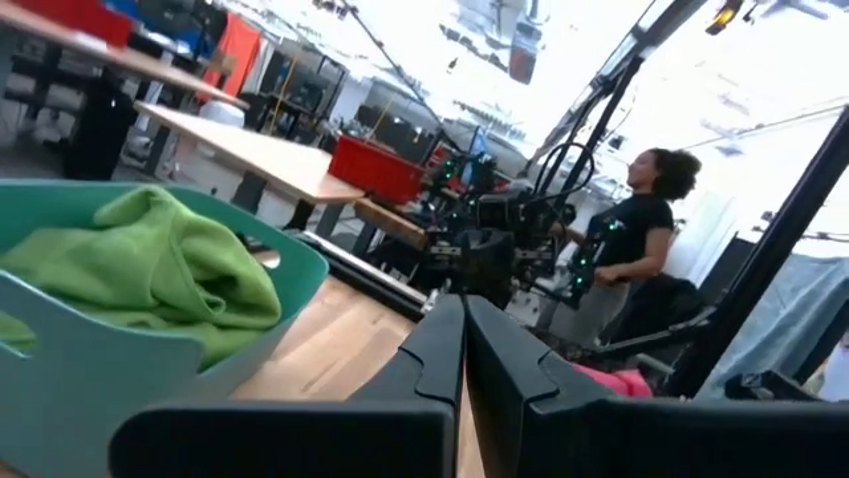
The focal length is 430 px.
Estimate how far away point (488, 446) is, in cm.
8.1
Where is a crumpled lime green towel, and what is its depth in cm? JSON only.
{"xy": [147, 267], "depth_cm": 27.5}
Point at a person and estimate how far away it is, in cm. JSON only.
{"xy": [636, 226], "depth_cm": 205.5}
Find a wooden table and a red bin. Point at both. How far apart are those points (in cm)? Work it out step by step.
Wooden table: at (333, 351), depth ≈ 53.6 cm
Red bin: at (382, 165), depth ≈ 216.9 cm
Difference in the image plane ≈ 53.5 cm
Depth difference = 216.9 - 53.6 = 163.3 cm
Total distance = √(difference in the image plane² + depth difference²) = √(53.5² + 163.3²) = 171.8 cm
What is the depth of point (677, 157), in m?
2.075
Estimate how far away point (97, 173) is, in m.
3.053
